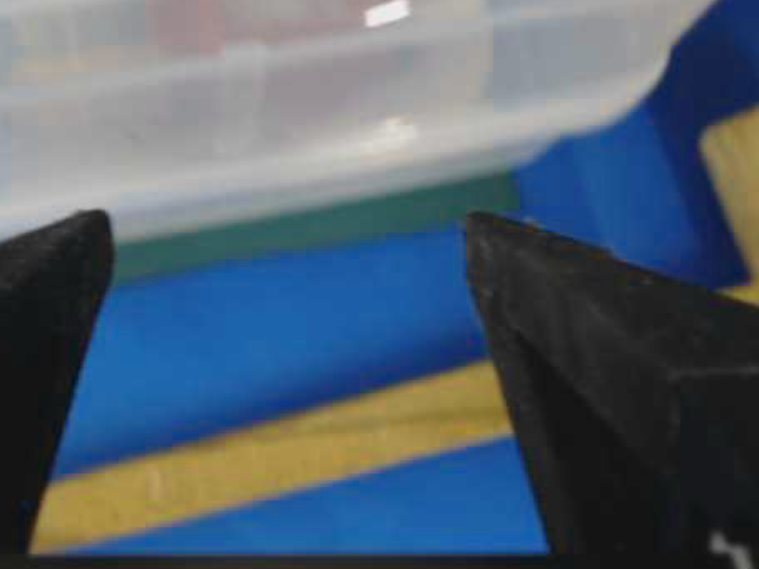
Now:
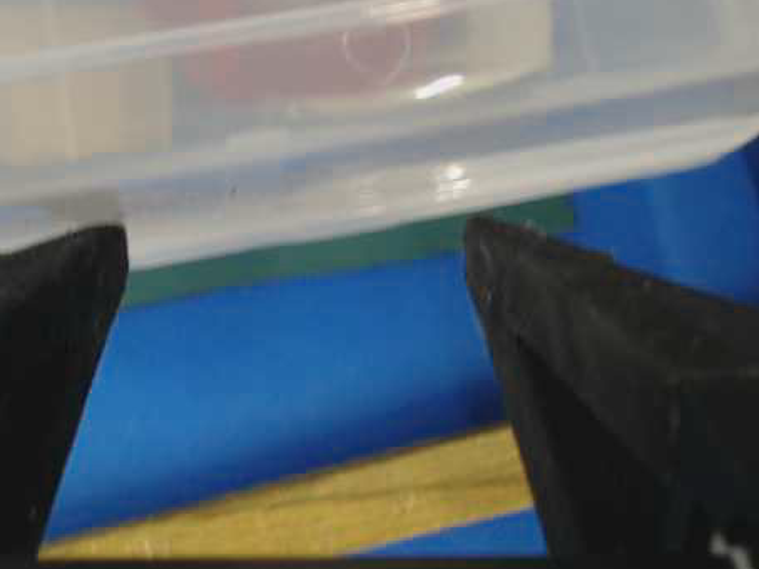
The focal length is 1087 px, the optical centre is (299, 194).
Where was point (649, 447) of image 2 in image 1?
on the gripper
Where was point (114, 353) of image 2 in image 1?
[126, 313]
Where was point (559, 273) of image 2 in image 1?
on the gripper
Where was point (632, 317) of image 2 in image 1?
on the gripper
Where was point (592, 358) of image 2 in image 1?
on the gripper
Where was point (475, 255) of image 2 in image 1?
on the gripper
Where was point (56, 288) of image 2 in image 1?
on the gripper
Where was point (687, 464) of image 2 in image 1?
on the gripper
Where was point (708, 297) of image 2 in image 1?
on the gripper
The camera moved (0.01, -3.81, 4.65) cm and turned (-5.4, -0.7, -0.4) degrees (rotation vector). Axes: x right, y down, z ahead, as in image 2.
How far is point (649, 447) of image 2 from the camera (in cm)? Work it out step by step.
Same point in image 1: it moves with the camera, so can't triangulate
Estimated depth ≈ 9.4 cm
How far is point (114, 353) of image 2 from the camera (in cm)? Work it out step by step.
Same point in image 1: (126, 313)
Lens distortion: small
Without the rotation = (126, 313) rotated by (5.4, 0.7, 0.4) degrees = (140, 209)
Disparity in y = 209 − 353 = -144 px
Pixels from centre = 209 − 194 = 15 px
Depth = (focal length × move down − pixels from centre × move ahead) ÷ disparity = (1087 × (-3.81) − 15 × 4.65) ÷ (-144) = (-4141.47 − 69.75) ÷ (-144) = -4211.22 ÷ (-144) = 29.2 cm
